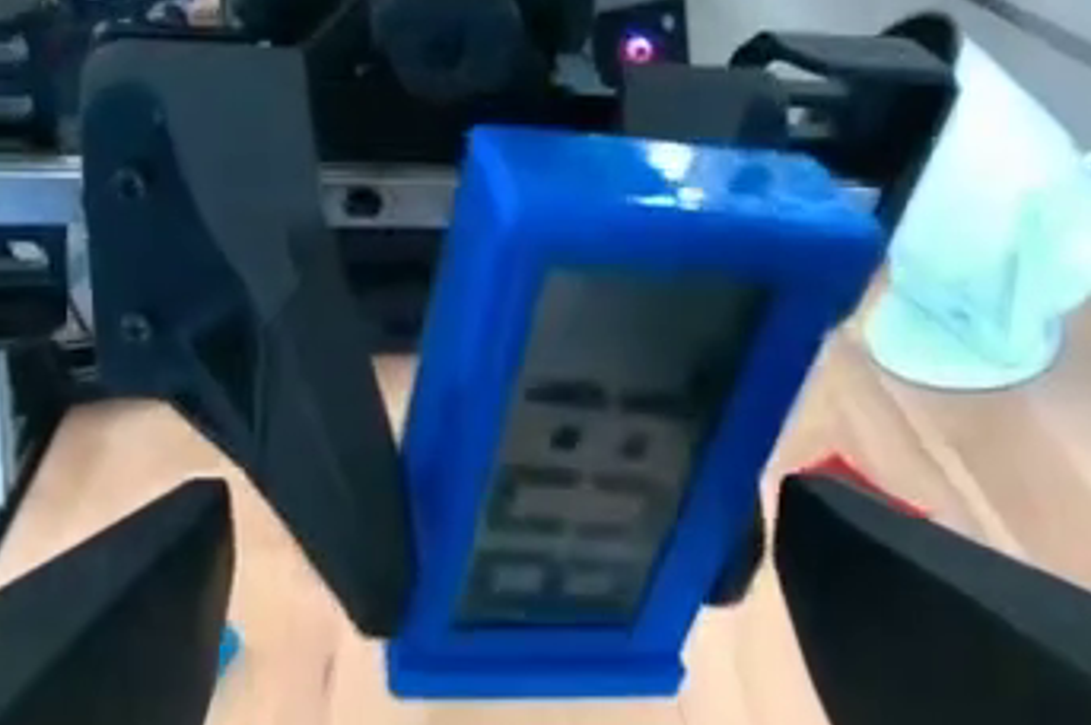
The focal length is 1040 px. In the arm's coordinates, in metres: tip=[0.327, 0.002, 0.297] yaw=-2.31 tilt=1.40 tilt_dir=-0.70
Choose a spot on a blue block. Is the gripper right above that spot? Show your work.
Blue block: at (615, 418)
Where the gripper would land: (519, 521)
Gap right in the picture ≈ 0.011 m
Gap up in the picture ≈ -0.005 m, after correcting for the viewing angle (in raw pixels, the point is above the landing spot)
Picture right, in the arm's axes = (cos(yaw), sin(yaw)) = (cos(-2.31), sin(-2.31)) = (-0.674, -0.739)
Picture up, in the arm's axes = (-sin(yaw), cos(yaw)) = (0.739, -0.674)
Move = gap right * picture right + gap up * picture up = 0.011 * (-0.674, -0.739) + (-0.005) * (0.739, -0.674) = (-0.011, -0.005) m
New position = tip + move = (0.327, 0.002) + (-0.011, -0.005) = (0.316, -0.003) m
Length of the move = sqrt((-0.011)^2 + (-0.005)^2) = 0.012 m
Lined up (within 0.02 m)? 0.012 < 0.02, so yes
